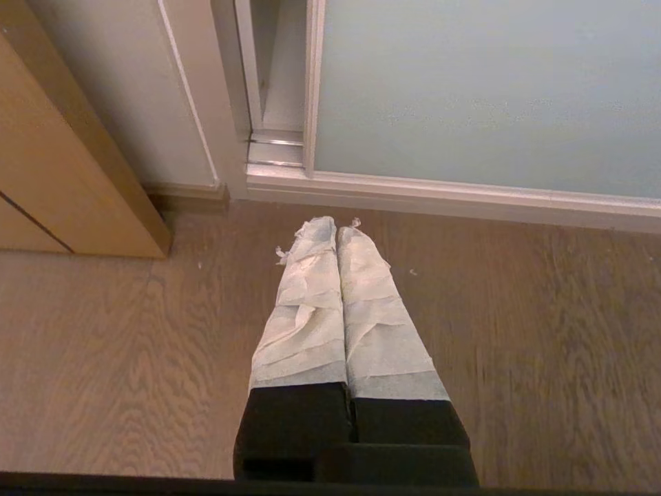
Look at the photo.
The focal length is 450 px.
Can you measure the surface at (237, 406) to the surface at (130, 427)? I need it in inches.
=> 6.5 in
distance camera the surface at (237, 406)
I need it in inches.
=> 26.7 in
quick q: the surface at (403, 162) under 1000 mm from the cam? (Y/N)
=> Y
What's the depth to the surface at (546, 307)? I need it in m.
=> 0.783 m
